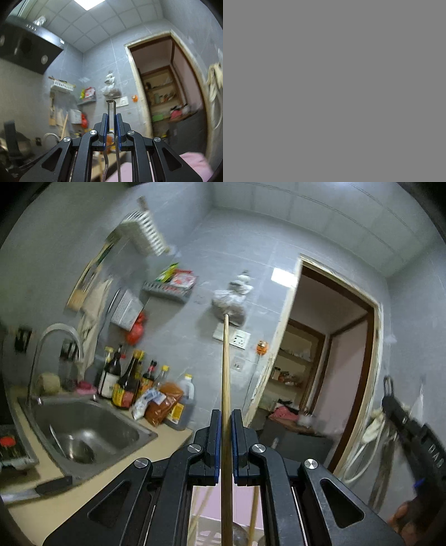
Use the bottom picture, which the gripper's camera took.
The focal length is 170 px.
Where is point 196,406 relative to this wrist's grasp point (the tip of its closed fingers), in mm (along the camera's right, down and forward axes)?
(-135, 141, 686)

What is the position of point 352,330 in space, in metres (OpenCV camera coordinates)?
(1.366, -0.431, 1.410)

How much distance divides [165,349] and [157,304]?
0.279m

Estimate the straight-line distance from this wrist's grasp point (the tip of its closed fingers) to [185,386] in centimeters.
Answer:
64.9

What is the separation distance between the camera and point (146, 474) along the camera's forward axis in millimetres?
59

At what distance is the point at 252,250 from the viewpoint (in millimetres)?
880

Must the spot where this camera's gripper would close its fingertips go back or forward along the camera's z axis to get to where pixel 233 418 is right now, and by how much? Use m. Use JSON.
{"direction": "back", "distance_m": 0.024}

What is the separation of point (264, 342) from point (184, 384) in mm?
426

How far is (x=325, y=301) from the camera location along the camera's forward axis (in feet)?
5.458

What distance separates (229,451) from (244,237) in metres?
1.241

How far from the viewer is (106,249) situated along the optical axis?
0.422 metres

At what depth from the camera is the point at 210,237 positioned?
2.963 ft

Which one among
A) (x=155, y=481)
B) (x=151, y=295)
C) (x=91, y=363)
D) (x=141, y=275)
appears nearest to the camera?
(x=155, y=481)

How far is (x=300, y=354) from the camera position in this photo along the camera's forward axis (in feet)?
6.879

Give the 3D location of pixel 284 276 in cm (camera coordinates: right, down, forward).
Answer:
(36.0, -56.1, 85.8)

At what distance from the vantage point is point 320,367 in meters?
1.948

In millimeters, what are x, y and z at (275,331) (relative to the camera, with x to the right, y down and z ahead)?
(266, -199, 836)

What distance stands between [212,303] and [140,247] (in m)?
0.480

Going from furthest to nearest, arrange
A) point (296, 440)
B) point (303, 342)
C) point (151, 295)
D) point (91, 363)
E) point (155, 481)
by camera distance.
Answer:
point (303, 342)
point (296, 440)
point (151, 295)
point (91, 363)
point (155, 481)

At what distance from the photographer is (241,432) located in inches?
3.55

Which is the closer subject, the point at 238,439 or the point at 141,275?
the point at 238,439

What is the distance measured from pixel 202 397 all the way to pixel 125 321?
0.528 metres

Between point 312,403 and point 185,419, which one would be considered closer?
point 185,419

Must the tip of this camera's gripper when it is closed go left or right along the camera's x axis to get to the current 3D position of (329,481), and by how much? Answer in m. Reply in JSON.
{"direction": "right", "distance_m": 0.044}

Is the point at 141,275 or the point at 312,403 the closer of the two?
the point at 141,275

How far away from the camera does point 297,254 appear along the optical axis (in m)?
0.868

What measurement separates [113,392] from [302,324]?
87.81 inches
